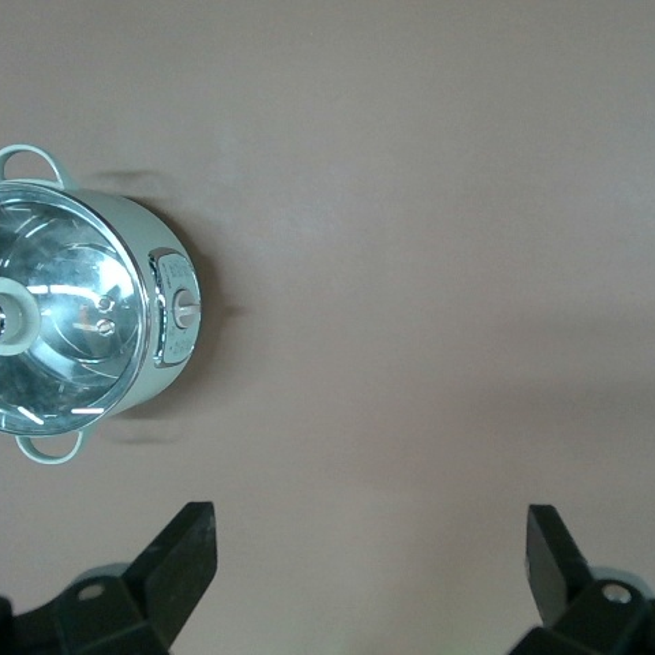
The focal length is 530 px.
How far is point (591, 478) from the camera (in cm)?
63.4
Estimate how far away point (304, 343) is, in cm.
62.4
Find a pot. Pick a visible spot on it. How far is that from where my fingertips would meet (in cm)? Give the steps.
Where the fingertips would meet: at (370, 533), depth ≈ 16.4 cm
Pot: at (82, 289), depth ≈ 56.8 cm
Forward = object depth − fingertip depth = 56.8 − 16.4 = 40.4 cm
Right of the fingertips ≈ -33.8 cm
Down from the fingertips ≈ -10.9 cm
Straight-line distance = √(forward² + right² + down²) = √(40.4² + (-33.8)² + (-10.9)²) = 53.8 cm
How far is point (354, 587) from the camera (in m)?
0.665
